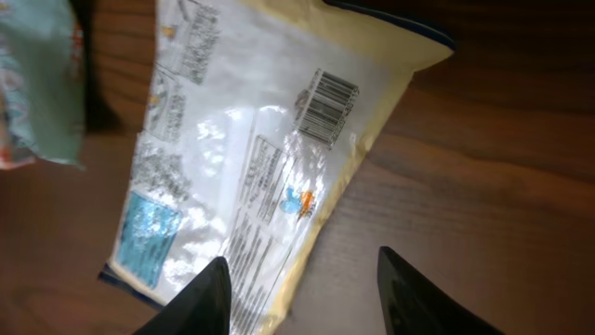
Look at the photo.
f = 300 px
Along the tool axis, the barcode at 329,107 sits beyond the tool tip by 8.4 cm.
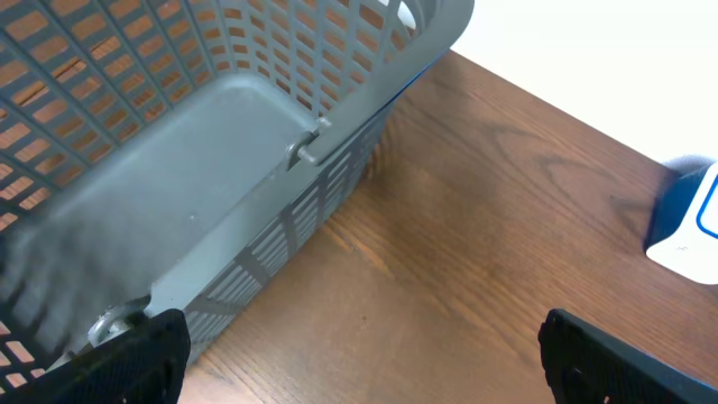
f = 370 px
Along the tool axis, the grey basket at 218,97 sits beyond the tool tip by 40.3 cm.
